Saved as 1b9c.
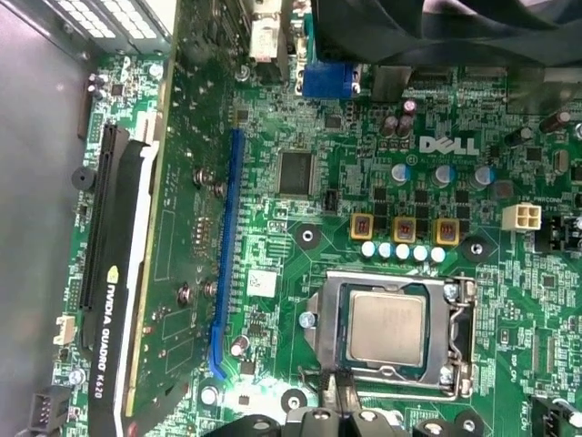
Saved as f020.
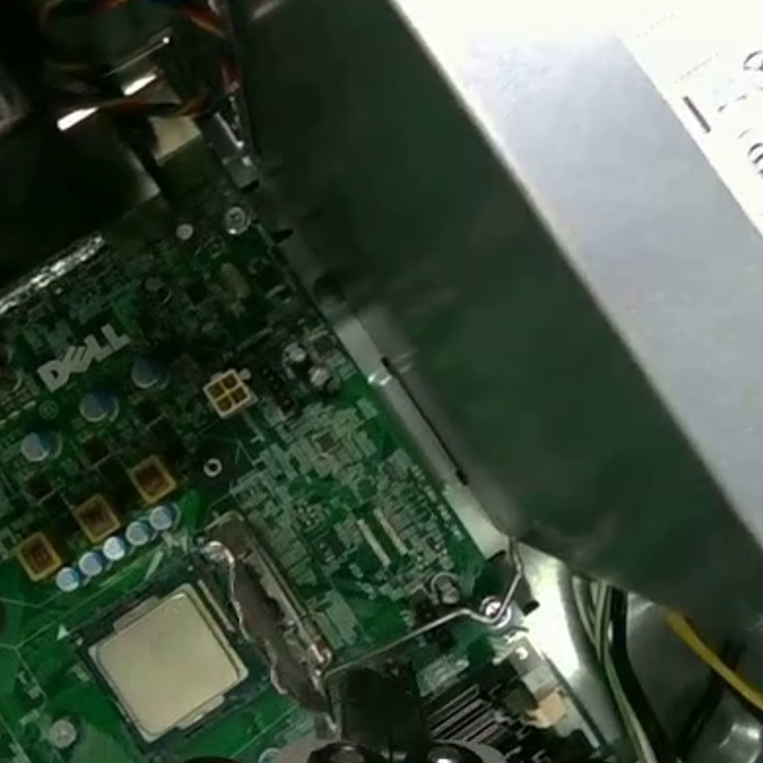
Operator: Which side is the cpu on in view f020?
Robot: left
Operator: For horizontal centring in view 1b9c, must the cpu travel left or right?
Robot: left
